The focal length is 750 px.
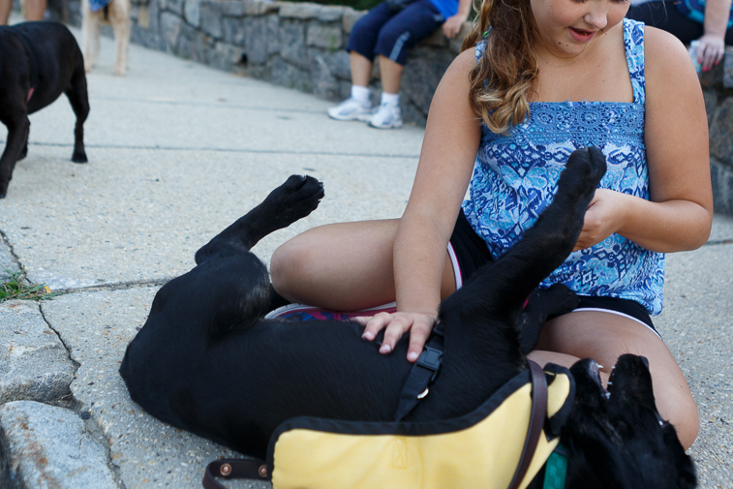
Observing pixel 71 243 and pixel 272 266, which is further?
pixel 71 243

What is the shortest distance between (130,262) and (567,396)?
5.54 ft

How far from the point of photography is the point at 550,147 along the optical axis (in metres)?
1.89

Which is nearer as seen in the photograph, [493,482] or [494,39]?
[493,482]

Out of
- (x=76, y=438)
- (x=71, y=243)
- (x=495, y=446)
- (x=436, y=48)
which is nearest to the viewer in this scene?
(x=495, y=446)

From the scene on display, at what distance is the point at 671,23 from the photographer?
3.82 m

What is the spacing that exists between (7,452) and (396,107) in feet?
14.4

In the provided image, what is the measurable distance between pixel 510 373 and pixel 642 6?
2832 mm

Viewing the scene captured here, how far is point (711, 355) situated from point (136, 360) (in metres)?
1.71

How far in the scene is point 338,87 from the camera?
21.7ft

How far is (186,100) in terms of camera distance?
6.08 meters

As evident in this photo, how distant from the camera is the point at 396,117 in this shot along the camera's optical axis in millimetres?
5635

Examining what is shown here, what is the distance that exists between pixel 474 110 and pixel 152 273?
1.24 m

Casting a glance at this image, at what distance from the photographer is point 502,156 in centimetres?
195

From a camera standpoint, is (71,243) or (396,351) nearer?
(396,351)

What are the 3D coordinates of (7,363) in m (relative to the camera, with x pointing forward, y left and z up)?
(1.84, 0.87, -0.29)

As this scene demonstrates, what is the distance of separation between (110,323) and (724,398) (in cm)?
171

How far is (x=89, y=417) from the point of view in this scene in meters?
1.72

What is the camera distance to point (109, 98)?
18.8ft

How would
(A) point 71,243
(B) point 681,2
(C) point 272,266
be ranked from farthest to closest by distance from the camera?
(B) point 681,2
(A) point 71,243
(C) point 272,266

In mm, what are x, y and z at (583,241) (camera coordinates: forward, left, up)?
(1666, -482, 8)

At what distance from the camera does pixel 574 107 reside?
1.89 meters

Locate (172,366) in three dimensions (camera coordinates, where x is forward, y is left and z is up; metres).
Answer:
(1.58, 0.40, -0.25)
